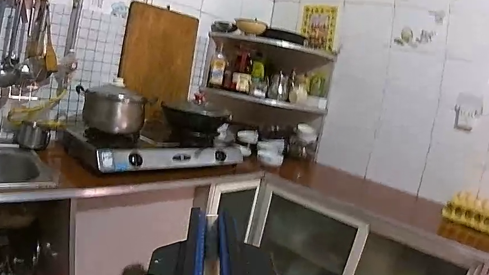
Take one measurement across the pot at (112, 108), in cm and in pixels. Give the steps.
Physical size ≈ 25.1 cm
Endpoints: (83, 114), (148, 101)
Size in pixels = √((148 - 83)² + (114 - 101)²) = 66 px
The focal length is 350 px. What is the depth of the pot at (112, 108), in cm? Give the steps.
Distance from the camera = focal length × physical size / size in pixels = 350 × 25.1 / 66 = 133.1 cm
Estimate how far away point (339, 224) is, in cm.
132.4
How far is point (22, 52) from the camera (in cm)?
124.3
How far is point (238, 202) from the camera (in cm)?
154.0
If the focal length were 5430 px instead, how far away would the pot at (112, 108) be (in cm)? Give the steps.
Distance from the camera = focal length × physical size / size in pixels = 5430 × 25.1 / 66 = 2065.0 cm
